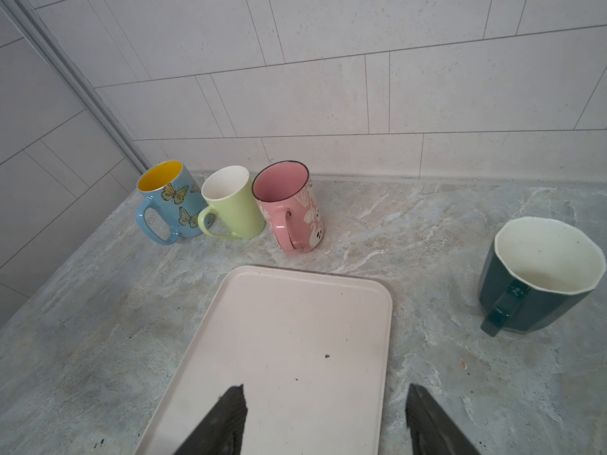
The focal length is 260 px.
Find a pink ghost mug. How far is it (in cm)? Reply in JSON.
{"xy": [281, 186], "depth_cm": 42.1}
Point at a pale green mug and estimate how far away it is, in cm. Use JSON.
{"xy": [245, 217], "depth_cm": 44.9}
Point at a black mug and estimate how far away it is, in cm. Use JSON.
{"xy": [545, 266], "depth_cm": 27.7}
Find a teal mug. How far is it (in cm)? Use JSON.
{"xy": [180, 200], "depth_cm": 46.7}
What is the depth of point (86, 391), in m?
0.376
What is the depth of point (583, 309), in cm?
31.2
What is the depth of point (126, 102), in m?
0.608
